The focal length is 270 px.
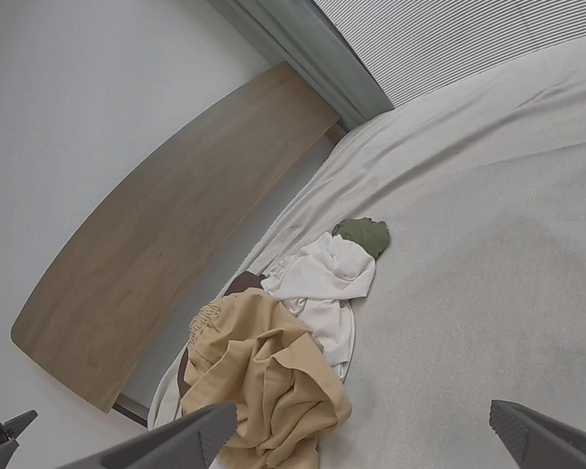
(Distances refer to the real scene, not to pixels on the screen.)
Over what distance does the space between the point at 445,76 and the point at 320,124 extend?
0.583 metres

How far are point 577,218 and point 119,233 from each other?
41.43 inches

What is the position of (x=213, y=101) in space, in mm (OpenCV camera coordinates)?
(-347, -551, 1116)

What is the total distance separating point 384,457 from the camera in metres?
0.181

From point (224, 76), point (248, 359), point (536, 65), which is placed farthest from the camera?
point (224, 76)

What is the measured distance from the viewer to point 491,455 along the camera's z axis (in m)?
0.118

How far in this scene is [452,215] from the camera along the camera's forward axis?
1.094ft

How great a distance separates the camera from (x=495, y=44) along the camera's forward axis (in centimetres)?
71.5

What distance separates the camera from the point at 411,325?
0.265 metres

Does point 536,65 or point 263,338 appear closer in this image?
point 263,338

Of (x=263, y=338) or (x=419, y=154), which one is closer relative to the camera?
(x=263, y=338)

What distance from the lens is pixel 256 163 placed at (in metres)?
1.074

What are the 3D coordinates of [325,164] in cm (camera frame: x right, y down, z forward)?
(12.4, -28.2, 109.8)

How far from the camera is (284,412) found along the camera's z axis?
0.783 feet

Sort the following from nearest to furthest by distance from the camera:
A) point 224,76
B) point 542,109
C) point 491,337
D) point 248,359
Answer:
point 491,337 → point 248,359 → point 542,109 → point 224,76

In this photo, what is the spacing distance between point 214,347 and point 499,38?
1239 millimetres

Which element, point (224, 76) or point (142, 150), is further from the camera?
point (224, 76)

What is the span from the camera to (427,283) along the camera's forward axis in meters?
0.287

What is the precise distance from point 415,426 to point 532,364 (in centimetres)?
11.3

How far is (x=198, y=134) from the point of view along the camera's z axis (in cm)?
99.7

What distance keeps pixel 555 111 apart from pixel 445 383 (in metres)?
0.467

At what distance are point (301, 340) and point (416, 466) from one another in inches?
6.20

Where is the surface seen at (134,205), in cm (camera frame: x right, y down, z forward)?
(-51.6, -10.1, 86.3)
